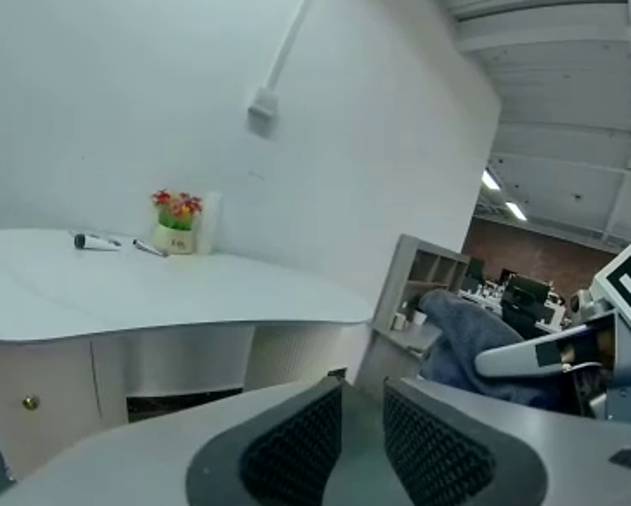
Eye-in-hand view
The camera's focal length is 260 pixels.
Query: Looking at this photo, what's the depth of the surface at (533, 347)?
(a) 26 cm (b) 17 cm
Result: b
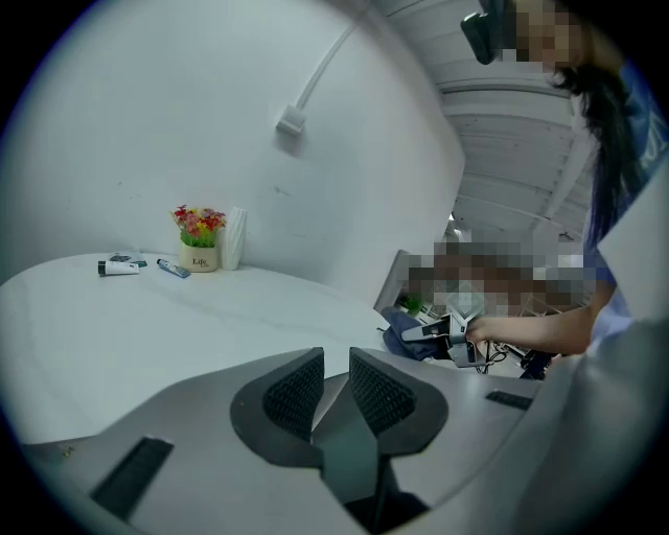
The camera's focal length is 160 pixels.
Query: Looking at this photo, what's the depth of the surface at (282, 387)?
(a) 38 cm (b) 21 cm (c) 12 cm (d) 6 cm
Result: d
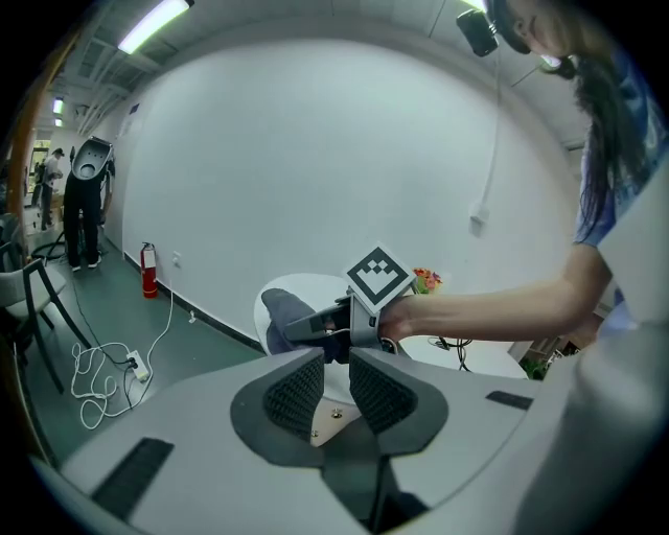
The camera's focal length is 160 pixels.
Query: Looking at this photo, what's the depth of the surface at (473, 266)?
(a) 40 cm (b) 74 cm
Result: b
